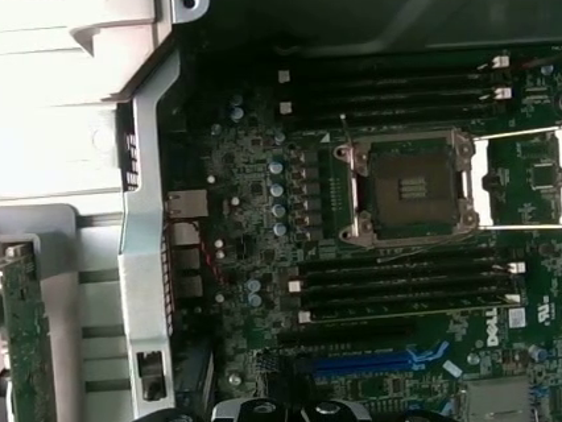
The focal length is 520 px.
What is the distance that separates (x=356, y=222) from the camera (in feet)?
1.153

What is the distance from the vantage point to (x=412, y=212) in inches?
14.00

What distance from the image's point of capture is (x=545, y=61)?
33.4cm

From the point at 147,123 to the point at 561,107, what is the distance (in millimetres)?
290

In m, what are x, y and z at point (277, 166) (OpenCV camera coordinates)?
(-0.003, -0.029, 0.346)

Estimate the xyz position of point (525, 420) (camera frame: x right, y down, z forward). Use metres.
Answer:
(0.168, 0.144, 0.361)

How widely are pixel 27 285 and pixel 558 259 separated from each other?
0.351 meters

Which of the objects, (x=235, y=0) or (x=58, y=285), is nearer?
(x=235, y=0)

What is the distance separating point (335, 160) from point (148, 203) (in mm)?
169

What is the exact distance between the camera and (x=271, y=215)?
0.351 metres

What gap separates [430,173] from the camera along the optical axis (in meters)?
0.356

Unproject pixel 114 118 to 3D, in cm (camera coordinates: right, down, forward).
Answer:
(-6.9, -3.9, 21.3)

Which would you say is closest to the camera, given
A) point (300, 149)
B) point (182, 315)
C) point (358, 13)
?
point (358, 13)

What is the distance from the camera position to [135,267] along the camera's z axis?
198mm

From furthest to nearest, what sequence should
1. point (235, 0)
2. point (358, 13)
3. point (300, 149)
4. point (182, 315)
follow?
point (300, 149)
point (182, 315)
point (358, 13)
point (235, 0)

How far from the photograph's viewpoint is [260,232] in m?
0.351

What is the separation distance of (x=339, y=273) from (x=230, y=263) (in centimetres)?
7.4

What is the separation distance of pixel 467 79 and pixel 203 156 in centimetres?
18.4

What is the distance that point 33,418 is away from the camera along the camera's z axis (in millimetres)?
304

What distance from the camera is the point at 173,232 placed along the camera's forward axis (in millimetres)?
319

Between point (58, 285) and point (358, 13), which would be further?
point (58, 285)

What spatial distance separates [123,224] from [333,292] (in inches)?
6.97

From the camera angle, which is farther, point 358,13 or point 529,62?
point 529,62
